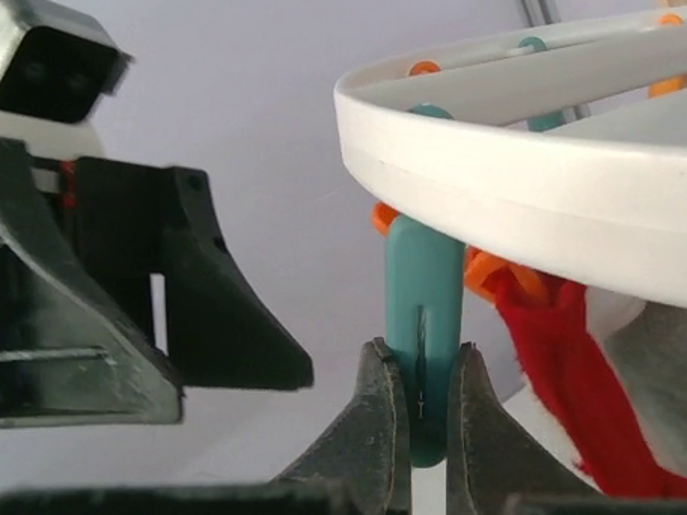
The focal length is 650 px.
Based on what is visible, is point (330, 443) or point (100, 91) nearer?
point (330, 443)

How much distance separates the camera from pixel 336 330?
779 millimetres

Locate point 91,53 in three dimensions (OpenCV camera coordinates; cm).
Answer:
(-10.2, -8.3, 28.6)

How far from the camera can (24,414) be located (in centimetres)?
22.8

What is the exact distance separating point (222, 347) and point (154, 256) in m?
0.054

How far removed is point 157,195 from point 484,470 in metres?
0.258

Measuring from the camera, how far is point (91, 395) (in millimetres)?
224

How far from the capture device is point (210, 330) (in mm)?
287

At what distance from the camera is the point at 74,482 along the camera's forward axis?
2.400 feet

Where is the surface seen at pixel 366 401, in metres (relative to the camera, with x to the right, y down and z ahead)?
(0.004, 0.023, 0.104)

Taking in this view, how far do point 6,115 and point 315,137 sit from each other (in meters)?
0.459

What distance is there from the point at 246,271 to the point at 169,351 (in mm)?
431

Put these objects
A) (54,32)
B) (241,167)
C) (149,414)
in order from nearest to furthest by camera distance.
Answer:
1. (149,414)
2. (54,32)
3. (241,167)

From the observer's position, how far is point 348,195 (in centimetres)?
74.6

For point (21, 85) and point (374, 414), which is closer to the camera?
point (374, 414)

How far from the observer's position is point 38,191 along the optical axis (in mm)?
246

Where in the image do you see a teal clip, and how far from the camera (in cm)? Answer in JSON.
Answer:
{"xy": [424, 307], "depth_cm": 12.1}

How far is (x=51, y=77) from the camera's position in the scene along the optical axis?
282 millimetres
